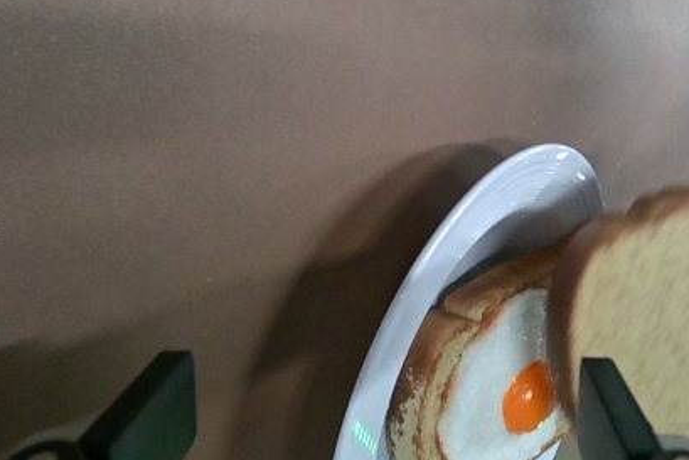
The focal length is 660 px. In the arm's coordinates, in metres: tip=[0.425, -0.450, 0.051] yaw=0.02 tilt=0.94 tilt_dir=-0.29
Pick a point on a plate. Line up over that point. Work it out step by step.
Plate: pixel (541, 192)
Going straight down, the gripper lands at: (235, 311)
Offset right in the image ≈ 0.138 m
Offset up in the image ≈ -0.002 m
Image right, in the arm's axes = (cos(yaw), sin(yaw)) = (cos(0.02), sin(0.02)) = (1.000, 0.020)
Image up, in the arm's axes = (-sin(yaw), cos(yaw)) = (-0.020, 1.000)
Move = offset right × image right + offset up × image up = 0.138 × (1.000, 0.020) + (-0.002) × (-0.020, 1.000) = (0.138, 0.001) m
Goal = tip + move = (0.425, -0.450) + (0.138, 0.001) = (0.563, -0.449) m
Length of the move = √(0.138² + 0.001²) = 0.138 m
Lined up to begin with (within 0.02 m)? 0.138 ≥ 0.02, so no
